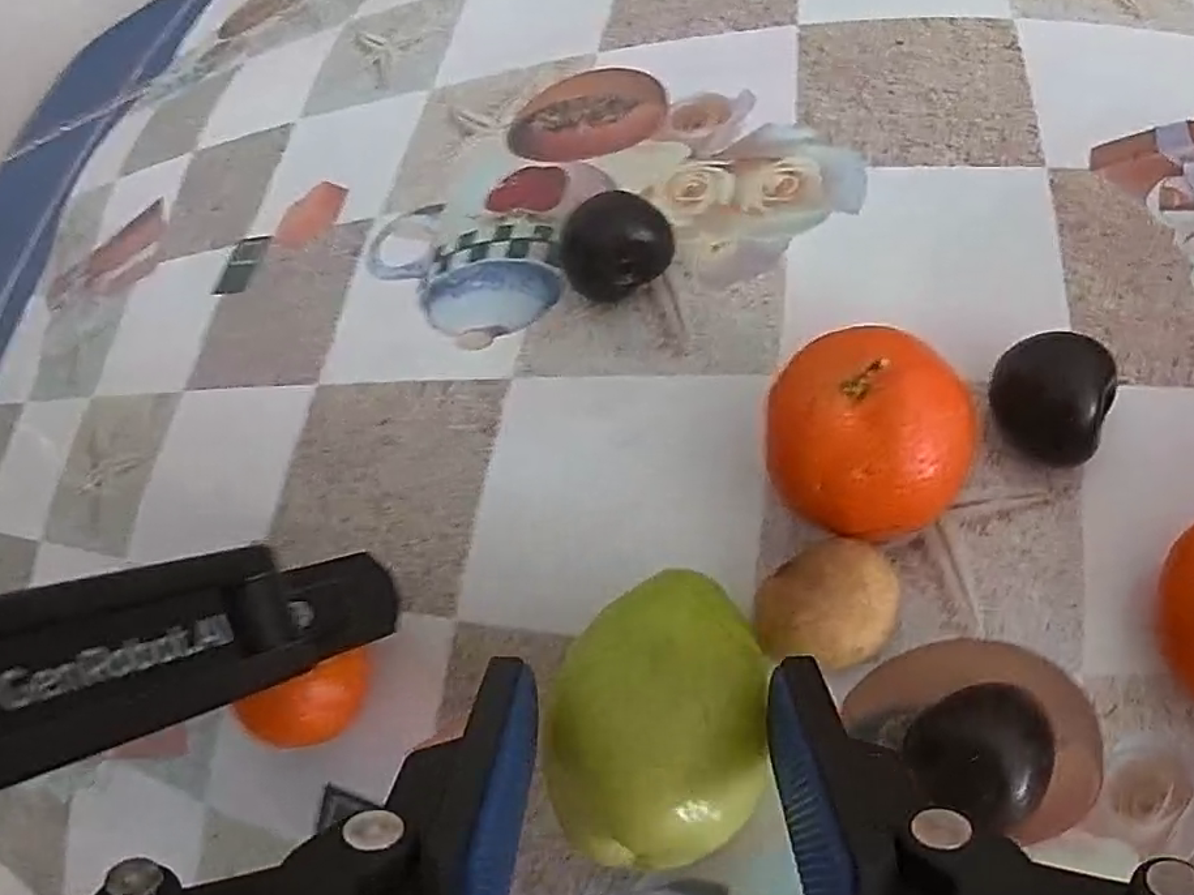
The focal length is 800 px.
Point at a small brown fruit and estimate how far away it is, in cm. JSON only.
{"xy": [829, 600], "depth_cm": 13.1}
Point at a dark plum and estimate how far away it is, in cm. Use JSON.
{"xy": [988, 754], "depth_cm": 11.5}
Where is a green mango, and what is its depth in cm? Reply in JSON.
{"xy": [659, 718], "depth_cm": 10.3}
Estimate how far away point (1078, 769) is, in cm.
12.3
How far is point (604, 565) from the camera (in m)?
0.168
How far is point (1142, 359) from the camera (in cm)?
14.7
